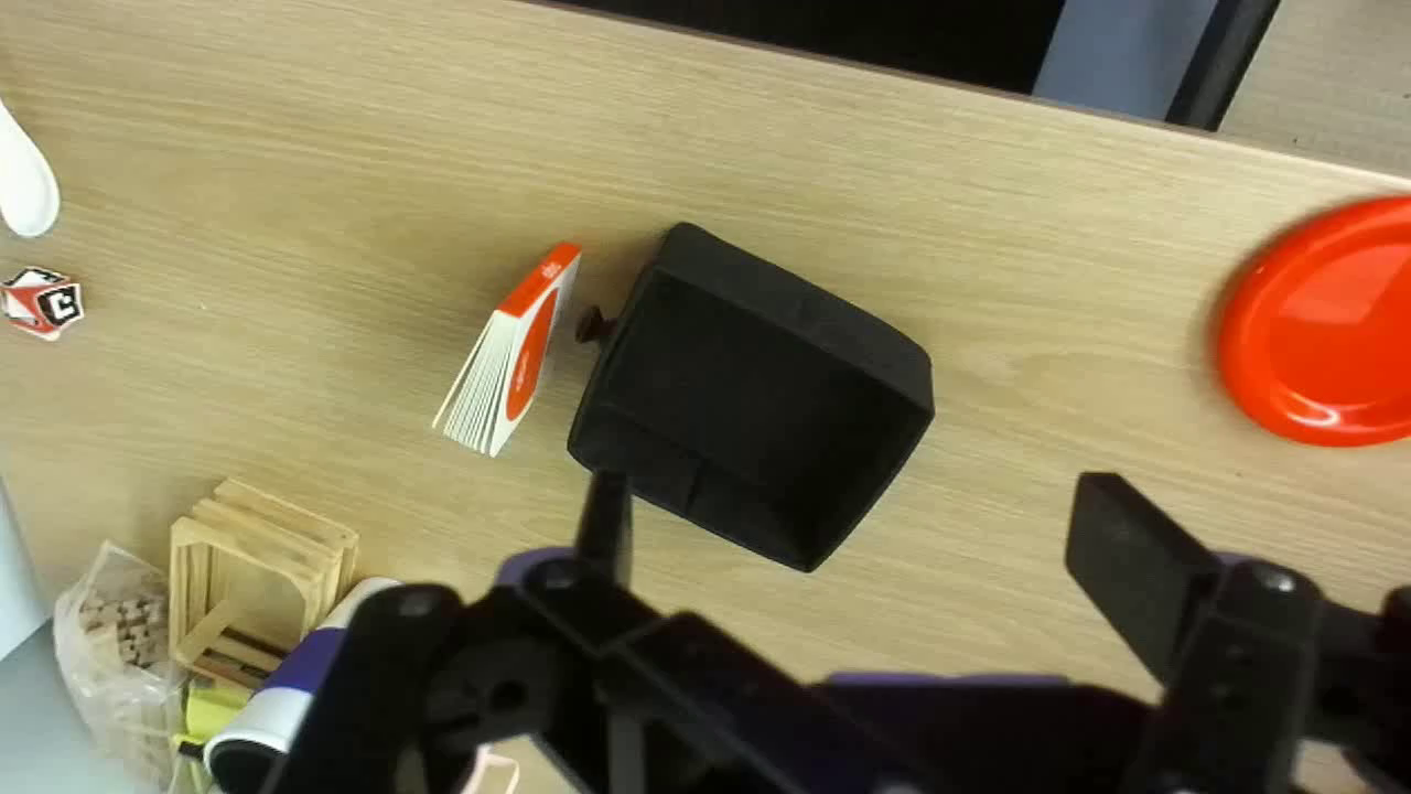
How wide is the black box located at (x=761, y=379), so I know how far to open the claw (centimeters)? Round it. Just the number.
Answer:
19
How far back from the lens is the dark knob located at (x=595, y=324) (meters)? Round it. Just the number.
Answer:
0.45
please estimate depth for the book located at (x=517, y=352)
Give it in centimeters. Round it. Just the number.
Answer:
42
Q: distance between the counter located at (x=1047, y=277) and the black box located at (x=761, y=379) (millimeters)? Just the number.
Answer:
167
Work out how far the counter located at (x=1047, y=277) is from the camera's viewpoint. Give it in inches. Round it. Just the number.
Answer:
17
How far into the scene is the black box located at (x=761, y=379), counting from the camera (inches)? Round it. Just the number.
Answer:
19
